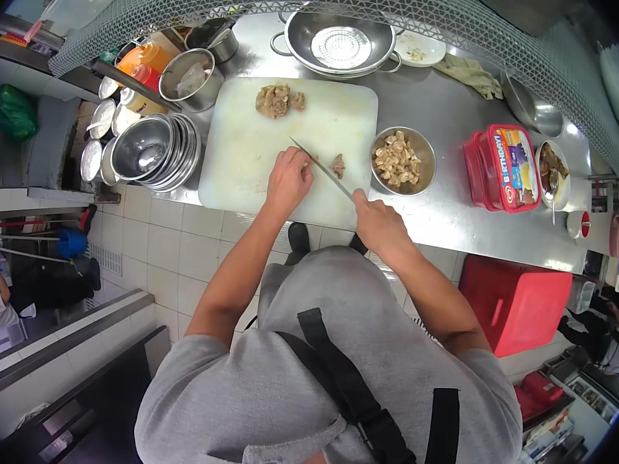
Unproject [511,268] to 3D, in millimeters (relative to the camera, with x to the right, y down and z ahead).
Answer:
(1006, 185, 861)

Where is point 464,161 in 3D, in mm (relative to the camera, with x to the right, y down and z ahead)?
(407, -182, 508)

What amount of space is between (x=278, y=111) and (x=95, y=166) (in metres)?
0.74

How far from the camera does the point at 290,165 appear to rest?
422mm

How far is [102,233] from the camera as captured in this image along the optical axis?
1.50 metres

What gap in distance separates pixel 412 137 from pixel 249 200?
41.2cm

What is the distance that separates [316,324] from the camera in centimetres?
23.4

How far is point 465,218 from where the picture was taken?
0.52 meters

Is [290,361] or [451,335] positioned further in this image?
[451,335]

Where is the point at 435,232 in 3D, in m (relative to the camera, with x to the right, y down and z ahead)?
(0.309, 0.001, 0.529)

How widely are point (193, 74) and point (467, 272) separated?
1.68m

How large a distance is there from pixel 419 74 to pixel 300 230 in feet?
3.35

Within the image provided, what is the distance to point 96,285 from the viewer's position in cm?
158.4

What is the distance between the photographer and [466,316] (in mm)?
300

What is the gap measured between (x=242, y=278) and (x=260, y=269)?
0.142 feet

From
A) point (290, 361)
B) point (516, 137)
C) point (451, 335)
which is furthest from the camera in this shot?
point (516, 137)

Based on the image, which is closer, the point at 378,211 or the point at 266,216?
the point at 378,211

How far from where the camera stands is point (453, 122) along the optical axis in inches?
19.68

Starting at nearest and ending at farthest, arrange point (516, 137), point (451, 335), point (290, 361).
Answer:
point (290, 361) → point (451, 335) → point (516, 137)

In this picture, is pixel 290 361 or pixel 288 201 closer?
pixel 290 361

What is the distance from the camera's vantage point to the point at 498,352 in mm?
828

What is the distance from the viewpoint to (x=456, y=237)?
20.67 inches

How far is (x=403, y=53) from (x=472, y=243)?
1.806ft
